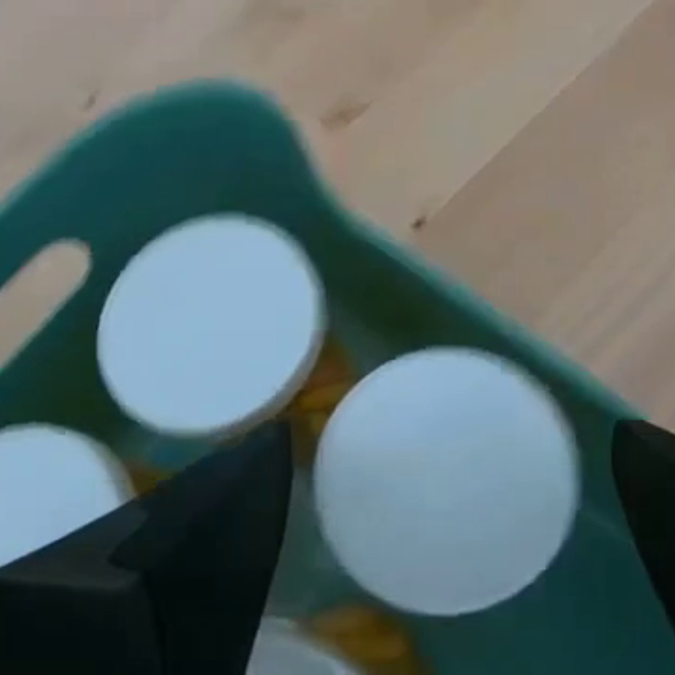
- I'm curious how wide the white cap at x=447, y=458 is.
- Best guess: 43 millimetres.
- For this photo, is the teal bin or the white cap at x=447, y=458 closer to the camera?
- It's the white cap.
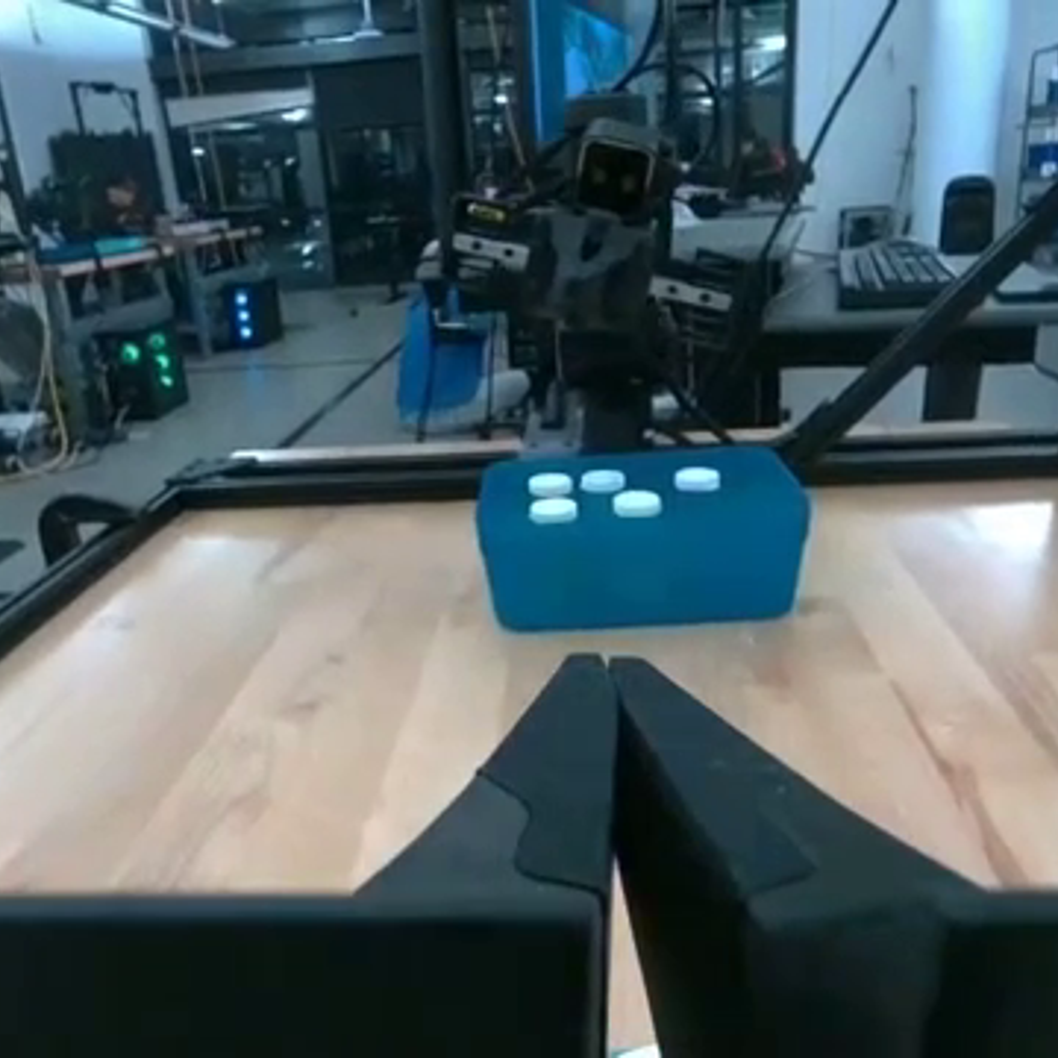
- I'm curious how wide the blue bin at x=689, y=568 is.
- Best guess: 175 millimetres.
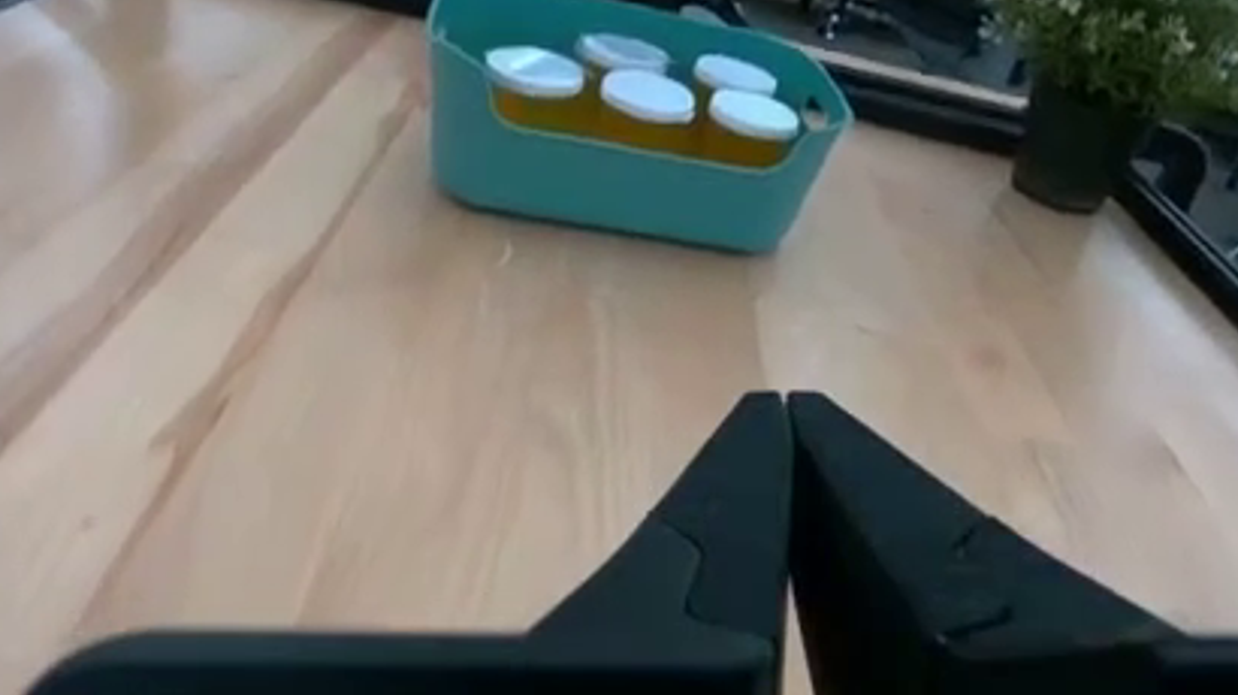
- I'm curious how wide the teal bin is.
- Best guess: 180 millimetres.
